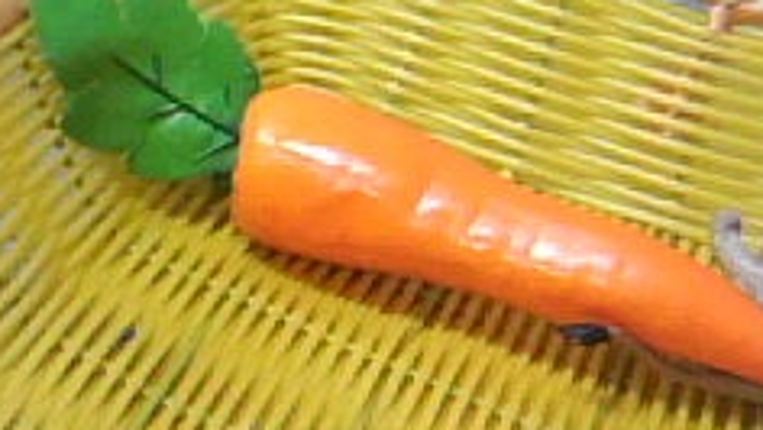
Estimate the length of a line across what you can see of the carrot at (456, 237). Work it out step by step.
Actual span ≈ 17.0 cm
Edges: (37, 22), (701, 364)
Apparent span = √((701 - 37)² + (364 - 22)²) = 747 px
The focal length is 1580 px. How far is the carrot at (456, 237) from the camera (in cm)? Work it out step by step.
Distance = focal length · actual span / apparent span = 1580 · 17.0 / 747 = 36.0 cm
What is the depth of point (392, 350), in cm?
36.7
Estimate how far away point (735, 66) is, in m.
0.421
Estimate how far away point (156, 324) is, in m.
0.364
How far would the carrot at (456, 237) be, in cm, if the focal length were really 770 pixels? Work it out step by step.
Distance = focal length · actual span / apparent span = 770 · 17.0 / 747 = 17.5 cm
